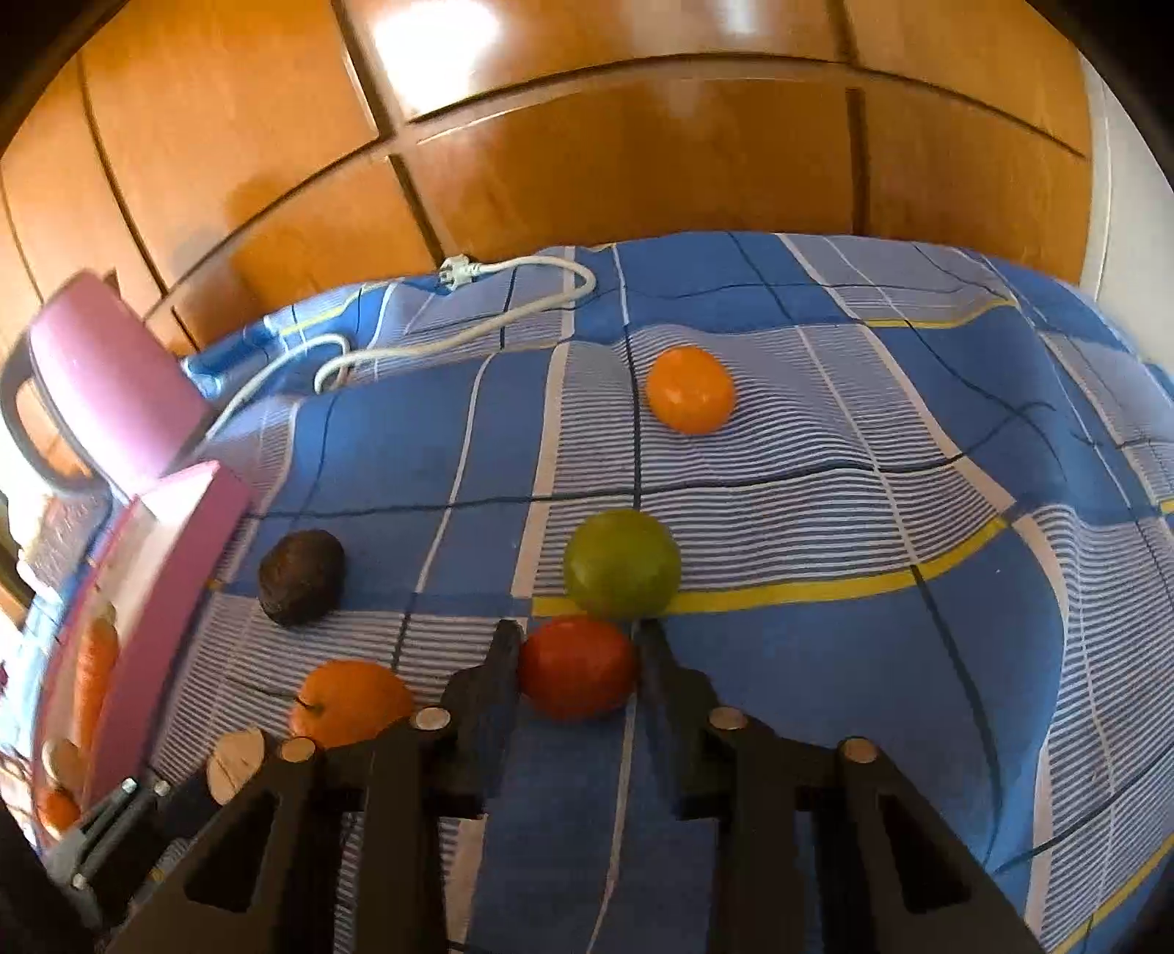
The green fruit near 622,563 width?
1: 9.1 centimetres
2: 5.4 centimetres
3: 3.2 centimetres
Answer:
3: 3.2 centimetres
From where this photo was taken, how far away is the green fruit near 622,563?
1: 22.8 centimetres
2: 11.4 centimetres
3: 16.1 centimetres
Answer:
2: 11.4 centimetres
From where the camera stands, is the small orange near 690,390 or the red tomato near 578,665 closer?
1: the red tomato
2: the small orange
Answer:
1: the red tomato
